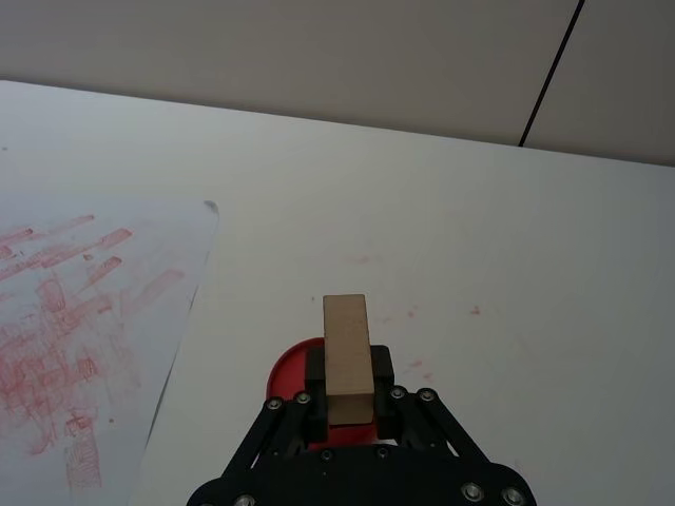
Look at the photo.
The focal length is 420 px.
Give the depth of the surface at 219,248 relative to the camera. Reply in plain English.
Roughly 11.3 in.
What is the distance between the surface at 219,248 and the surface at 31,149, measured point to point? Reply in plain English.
Estimated: 7.9 in.
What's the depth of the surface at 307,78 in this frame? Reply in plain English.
Depth: 16.6 in.
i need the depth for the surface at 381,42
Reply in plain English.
Roughly 15.6 in from the viewpoint.
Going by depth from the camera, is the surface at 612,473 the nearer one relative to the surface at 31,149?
yes
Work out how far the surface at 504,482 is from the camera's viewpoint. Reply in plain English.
It's about 4.0 in away.
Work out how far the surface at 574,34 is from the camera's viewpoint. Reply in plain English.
It's about 14.9 in away.
